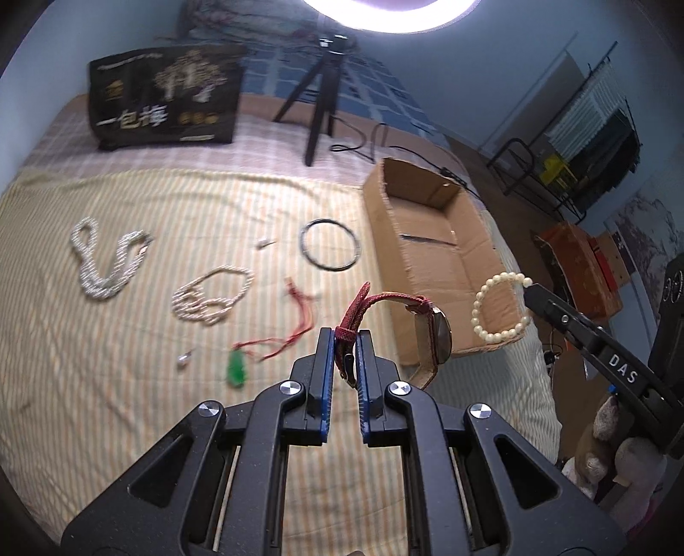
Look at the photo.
which is nearer, the tripod at (327, 84) or the green pendant at (237, 370)
the green pendant
Estimate how far from the lens the surface at (305, 489) is.
16.3 cm
please estimate depth for the surface at (396, 261)
25.8 cm
Range to the wristwatch at (432, 338)?
12.3 cm
What is the depth value of the open cardboard box at (432, 240)?
37.0 cm
From the camera's point of view, which is nearer: the surface at (308, 436) or the black printed bag at (165, 99)?
the surface at (308, 436)
Estimate depth: the surface at (179, 290).
20.8 cm
